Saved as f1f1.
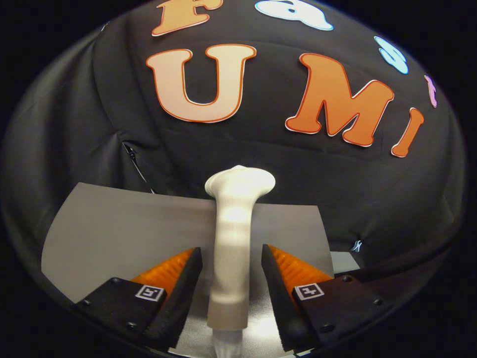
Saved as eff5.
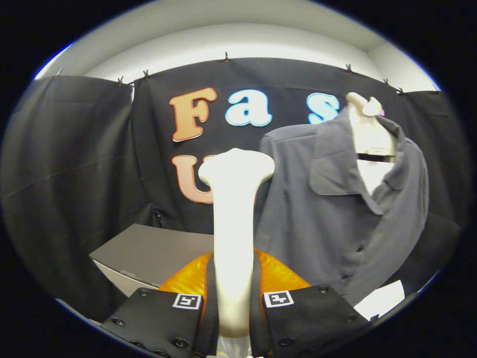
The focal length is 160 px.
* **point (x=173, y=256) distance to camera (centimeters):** 43.2
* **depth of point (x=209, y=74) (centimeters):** 80.1
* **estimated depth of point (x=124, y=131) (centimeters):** 85.4
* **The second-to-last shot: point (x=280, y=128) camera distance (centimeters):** 49.6
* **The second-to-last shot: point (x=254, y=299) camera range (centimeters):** 13.3
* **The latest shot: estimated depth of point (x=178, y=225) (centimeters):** 114.9
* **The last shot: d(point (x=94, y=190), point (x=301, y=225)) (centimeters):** 97.4
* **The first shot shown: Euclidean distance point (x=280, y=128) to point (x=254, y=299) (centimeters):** 51.5
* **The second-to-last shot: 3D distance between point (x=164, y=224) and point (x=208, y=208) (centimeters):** 7.4
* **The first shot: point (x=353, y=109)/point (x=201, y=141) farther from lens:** point (x=201, y=141)
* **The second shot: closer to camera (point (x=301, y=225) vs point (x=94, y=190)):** point (x=301, y=225)
